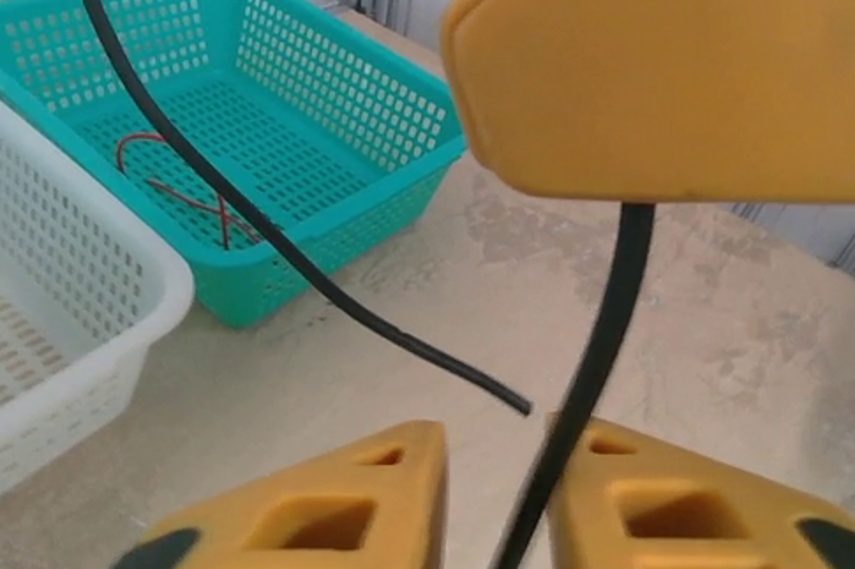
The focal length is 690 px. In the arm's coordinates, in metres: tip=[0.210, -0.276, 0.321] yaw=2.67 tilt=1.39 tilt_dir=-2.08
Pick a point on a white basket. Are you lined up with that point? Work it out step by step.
White basket: at (55, 289)
Going straight down, the gripper lands at: (490, 443)
Error right in the picture ~ -0.223 m
Error up in the picture ~ 0.252 m
Picture right, in the arm's axes = (cos(yaw), sin(yaw)) = (cos(2.67), sin(2.67)) = (-0.891, 0.454)
Picture up, in the arm's axes = (-sin(yaw), cos(yaw)) = (-0.454, -0.891)
Move = error right * picture right + error up * picture up = -0.223 * (-0.891, 0.454) + 0.252 * (-0.454, -0.891) = (0.084, -0.326) m
New position = tip + move = (0.210, -0.276) + (0.084, -0.326) = (0.294, -0.602) m
Length of the move = sqrt(0.084**2 + (-0.326)**2) = 0.337 m
Lined up (within 0.02 m)? 0.337 >= 0.02, so no
